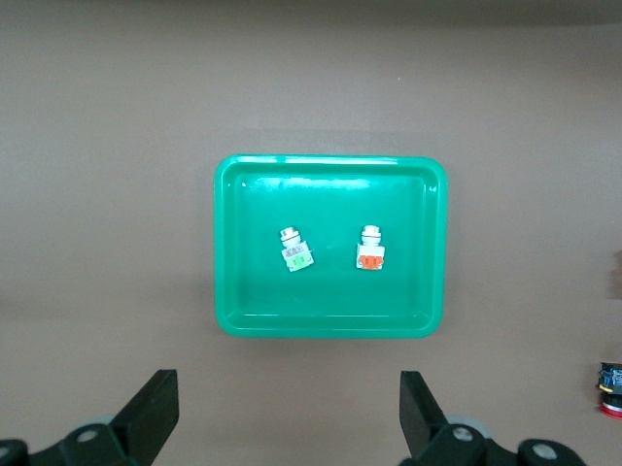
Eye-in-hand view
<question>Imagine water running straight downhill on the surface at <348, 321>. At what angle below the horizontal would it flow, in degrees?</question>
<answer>64 deg</answer>
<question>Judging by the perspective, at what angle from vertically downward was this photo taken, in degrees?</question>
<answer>4 deg</answer>
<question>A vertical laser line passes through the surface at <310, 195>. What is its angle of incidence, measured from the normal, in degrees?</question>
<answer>0 deg</answer>
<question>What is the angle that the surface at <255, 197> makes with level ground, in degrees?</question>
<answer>0 deg</answer>
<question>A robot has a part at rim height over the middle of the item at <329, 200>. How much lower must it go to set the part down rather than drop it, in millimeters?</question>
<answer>29 mm</answer>
